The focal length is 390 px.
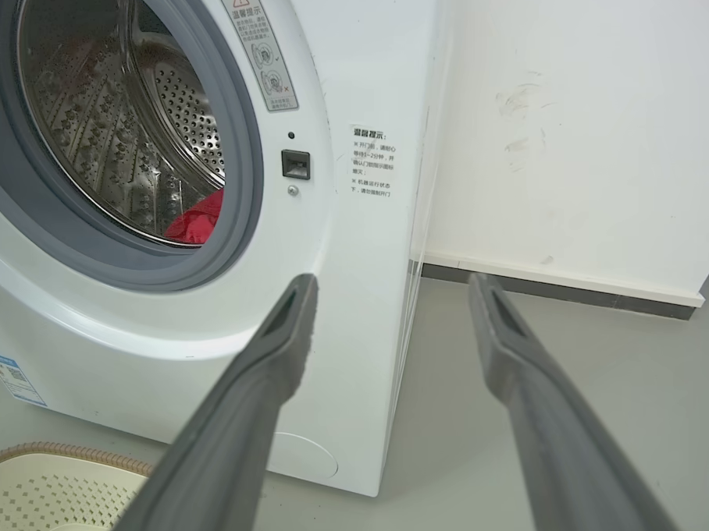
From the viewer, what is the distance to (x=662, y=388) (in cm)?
70.4

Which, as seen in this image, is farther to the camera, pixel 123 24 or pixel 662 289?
pixel 662 289

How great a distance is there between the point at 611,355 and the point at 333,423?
67.0 cm

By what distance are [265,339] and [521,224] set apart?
35.42 inches

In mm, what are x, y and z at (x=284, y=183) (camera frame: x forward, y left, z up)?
(324, 58, 69)

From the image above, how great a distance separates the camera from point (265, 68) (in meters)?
0.277

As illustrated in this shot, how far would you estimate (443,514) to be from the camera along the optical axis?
53.2 centimetres

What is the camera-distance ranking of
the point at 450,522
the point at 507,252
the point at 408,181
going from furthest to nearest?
the point at 507,252 → the point at 450,522 → the point at 408,181

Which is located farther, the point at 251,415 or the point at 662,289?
the point at 662,289

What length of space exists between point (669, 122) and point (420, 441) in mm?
767

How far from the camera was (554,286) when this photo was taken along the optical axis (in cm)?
92.6

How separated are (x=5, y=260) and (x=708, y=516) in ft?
3.371

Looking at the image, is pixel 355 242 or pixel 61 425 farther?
pixel 61 425

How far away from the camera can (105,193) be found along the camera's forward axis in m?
0.548

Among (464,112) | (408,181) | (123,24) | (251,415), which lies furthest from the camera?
(464,112)

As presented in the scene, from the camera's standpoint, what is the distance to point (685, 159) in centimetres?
70.2

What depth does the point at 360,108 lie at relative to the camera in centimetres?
25.5

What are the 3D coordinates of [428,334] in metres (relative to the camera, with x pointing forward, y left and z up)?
(0.844, -0.164, -0.154)

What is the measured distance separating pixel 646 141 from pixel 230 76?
31.72 inches

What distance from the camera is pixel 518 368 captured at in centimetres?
7.7

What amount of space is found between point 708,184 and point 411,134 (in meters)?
0.832

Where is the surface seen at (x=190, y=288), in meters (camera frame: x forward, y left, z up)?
(0.423, 0.176, -0.025)

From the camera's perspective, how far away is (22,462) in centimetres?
45.4
